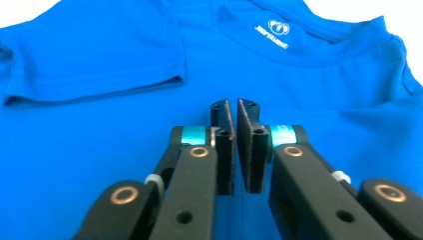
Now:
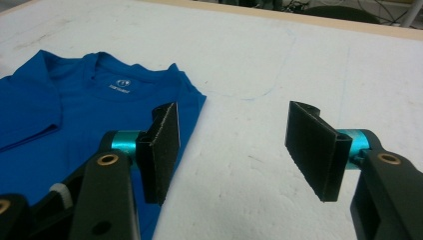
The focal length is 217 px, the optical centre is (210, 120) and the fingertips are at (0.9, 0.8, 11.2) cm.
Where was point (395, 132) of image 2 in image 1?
out of view
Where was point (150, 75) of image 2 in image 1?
[321, 25]
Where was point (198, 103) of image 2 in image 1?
out of view
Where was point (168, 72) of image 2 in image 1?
[363, 29]
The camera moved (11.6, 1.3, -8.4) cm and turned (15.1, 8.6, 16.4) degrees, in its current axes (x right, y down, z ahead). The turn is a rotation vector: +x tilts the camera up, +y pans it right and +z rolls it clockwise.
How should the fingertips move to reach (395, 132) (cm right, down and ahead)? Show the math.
Same point in image 1: out of view, so can't triangulate
Depth by eye: about 19.6 cm
Right of the camera: about 16.9 cm
Down from the camera: about 1.1 cm
From the fingertips = (right, down, depth) - fingertips = (16.9, 1.1, 19.6) - (0.9, 0.8, 11.2) = (16.0, 0.3, 8.4) cm
Is that point where the fingertips would close? no
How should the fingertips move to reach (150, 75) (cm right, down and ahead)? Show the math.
Same point in image 1: (321, 25)
Lens distortion: small
Corrected for the turn = (321, 25) rotated by (-15.1, -8.6, -16.4) degrees = (256, 71)
Shift in x = 256 - 150 = 106 px
Pixels from centre = 256 - 210 = 46 px
Depth = (focal length * move right - pixels from centre * move ahead) / shift = (217 * 11.6 - 46 * (-8.4)) / 106 = (2517.2 - (-386.4)) / 106 = 2903.6 / 106 = 27.4 cm
Right of the camera = (x - centre x) * depth / focal length = (150 - 210) * 27.4 / 217 = -7.6 cm
Down from the camera = (y - centre y) * depth / focal length = (75 - 120) * 27.4 / 217 = -5.7 cm
From the fingertips = (right, down, depth) - fingertips = (-7.6, -5.7, 27.4) - (0.9, 0.8, 11.2) = (-8.5, -6.5, 16.2) cm
Is that point where the fingertips would close? no
